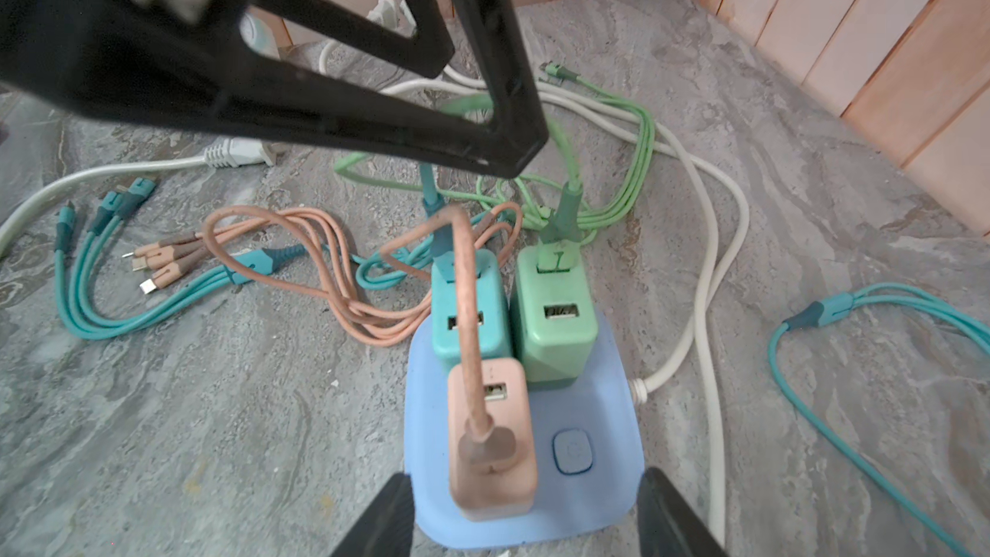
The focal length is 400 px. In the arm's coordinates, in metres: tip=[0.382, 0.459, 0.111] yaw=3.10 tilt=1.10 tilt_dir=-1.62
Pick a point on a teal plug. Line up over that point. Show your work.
Teal plug: at (489, 280)
Spot straight below the gripper: (512, 504)
Gap right in the image ≈ -0.009 m
Gap up in the image ≈ 0.068 m
Image right, in the arm's axes = (cos(yaw), sin(yaw)) = (cos(3.10), sin(3.10)) = (-0.999, 0.042)
Image up, in the arm's axes = (-sin(yaw), cos(yaw)) = (-0.042, -0.999)
Move = gap right · image right + gap up · image up = -0.009 · (-0.999, 0.042) + 0.068 · (-0.042, -0.999) = (0.006, -0.068) m
Goal = tip + move = (0.382, 0.459) + (0.006, -0.068) = (0.388, 0.391) m
Length of the move = √(0.006² + (-0.068)²) = 0.068 m
Lined up before moving (within 0.02 m)? 0.068 ≥ 0.02, so no
